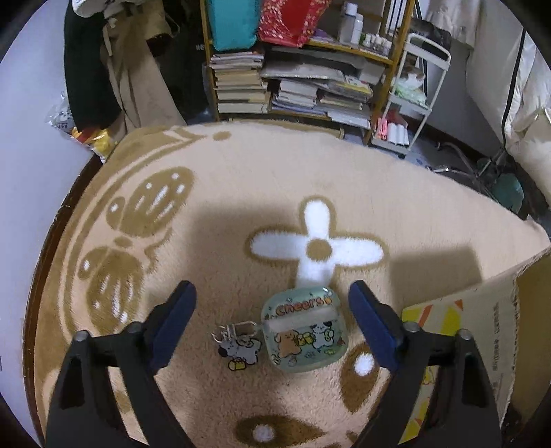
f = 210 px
In camera coordinates, the dog keychain charm at column 238, row 346 has a depth of 5 inches.
The white cart at column 410, row 100 has a depth from the camera of 23 inches.
As the crow flies, the white cart at column 410, row 100 to the spot at column 409, row 91 is 2 inches.
